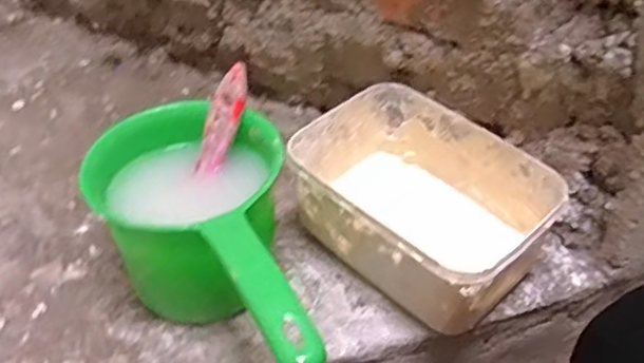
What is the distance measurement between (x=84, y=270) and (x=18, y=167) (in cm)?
15.9

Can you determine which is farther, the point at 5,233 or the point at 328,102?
the point at 328,102

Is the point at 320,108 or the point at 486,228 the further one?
the point at 320,108

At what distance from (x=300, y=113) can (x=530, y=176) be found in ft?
0.785

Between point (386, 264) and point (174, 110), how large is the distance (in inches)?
7.65

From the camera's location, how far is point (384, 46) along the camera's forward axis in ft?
1.794

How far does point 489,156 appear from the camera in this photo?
0.531m

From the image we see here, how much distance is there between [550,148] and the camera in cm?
52.8

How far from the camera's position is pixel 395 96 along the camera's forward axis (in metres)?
0.562

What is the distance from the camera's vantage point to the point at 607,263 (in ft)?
1.705

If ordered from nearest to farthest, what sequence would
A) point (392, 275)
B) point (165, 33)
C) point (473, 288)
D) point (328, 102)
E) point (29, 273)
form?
point (473, 288), point (392, 275), point (29, 273), point (328, 102), point (165, 33)

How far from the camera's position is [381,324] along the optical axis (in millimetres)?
494

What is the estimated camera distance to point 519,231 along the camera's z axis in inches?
20.95

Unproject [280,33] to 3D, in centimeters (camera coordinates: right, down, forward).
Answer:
(-3.8, -13.4, 59.9)

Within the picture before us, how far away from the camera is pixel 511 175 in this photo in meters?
0.523

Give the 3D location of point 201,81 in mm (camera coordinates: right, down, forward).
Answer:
(-132, -109, 721)

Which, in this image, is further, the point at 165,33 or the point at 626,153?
the point at 165,33

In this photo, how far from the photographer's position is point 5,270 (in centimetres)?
53.9

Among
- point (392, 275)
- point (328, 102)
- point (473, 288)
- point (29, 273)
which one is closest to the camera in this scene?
point (473, 288)

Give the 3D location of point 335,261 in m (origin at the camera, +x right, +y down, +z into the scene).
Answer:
(0.011, 0.065, 0.537)

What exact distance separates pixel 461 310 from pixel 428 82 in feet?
0.636

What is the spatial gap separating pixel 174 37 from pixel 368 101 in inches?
9.88

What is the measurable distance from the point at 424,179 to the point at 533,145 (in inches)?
3.83
